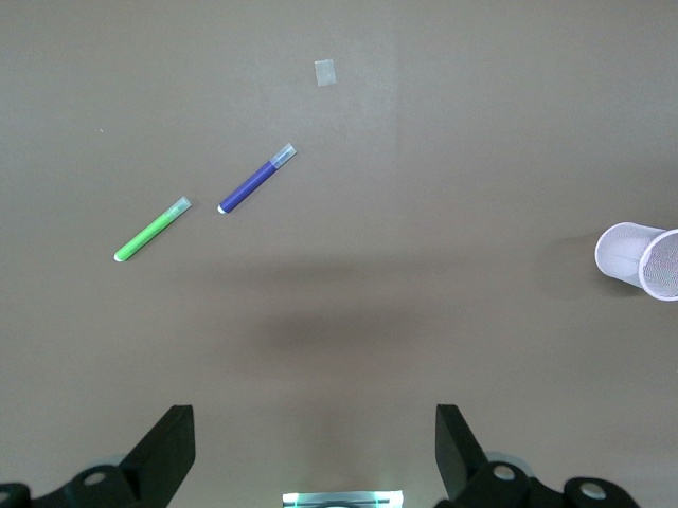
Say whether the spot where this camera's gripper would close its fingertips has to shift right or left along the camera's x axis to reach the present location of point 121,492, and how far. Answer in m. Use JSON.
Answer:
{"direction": "left", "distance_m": 0.043}

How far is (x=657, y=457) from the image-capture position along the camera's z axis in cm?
65.3

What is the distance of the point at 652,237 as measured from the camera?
49.1cm

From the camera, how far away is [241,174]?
22.02 inches

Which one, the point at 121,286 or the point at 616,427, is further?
the point at 616,427

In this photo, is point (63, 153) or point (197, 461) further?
point (197, 461)

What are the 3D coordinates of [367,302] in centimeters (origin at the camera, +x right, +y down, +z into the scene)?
(3.6, 6.3, 59.8)

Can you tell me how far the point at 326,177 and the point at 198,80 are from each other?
0.21 metres

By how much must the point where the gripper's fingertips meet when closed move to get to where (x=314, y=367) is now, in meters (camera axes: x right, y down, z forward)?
(-0.032, 0.103, 0.455)

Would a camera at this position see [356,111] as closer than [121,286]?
Yes

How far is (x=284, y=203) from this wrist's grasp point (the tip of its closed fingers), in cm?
43.2

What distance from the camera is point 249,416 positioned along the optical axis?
2.089ft

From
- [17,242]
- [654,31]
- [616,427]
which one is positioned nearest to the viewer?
[654,31]

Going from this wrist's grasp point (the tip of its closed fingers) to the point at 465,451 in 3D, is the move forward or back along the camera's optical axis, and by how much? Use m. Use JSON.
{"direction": "back", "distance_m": 0.048}

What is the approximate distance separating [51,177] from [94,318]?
0.21 meters

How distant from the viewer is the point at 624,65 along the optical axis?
1.738ft

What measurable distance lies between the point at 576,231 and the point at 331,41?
16.68 inches

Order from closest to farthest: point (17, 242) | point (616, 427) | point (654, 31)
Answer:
point (654, 31) < point (17, 242) < point (616, 427)

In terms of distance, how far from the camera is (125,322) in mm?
603

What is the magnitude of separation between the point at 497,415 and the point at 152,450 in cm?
62.8

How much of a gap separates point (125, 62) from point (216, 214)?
0.22 m

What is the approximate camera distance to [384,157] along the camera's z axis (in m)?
0.56

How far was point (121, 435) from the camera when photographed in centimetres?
64.3

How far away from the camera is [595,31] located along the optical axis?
521 millimetres

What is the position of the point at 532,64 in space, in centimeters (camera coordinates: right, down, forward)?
(24.7, -25.3, 53.0)

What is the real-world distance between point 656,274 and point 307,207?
0.45 m

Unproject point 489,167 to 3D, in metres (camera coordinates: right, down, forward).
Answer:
(0.201, -0.124, 0.557)
